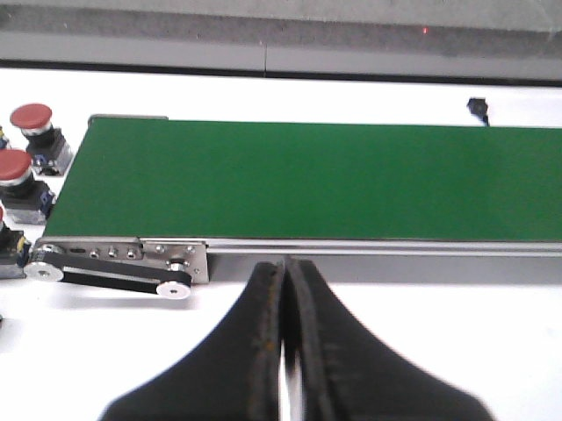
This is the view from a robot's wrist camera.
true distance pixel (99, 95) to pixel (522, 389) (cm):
56.4
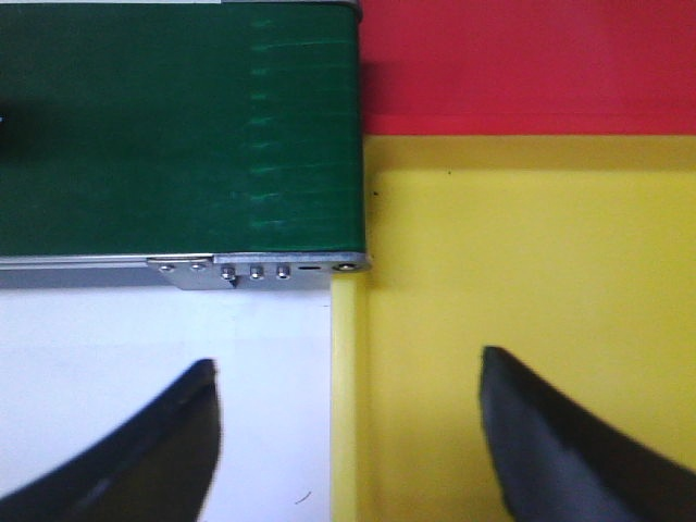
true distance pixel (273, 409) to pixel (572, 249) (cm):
21.2
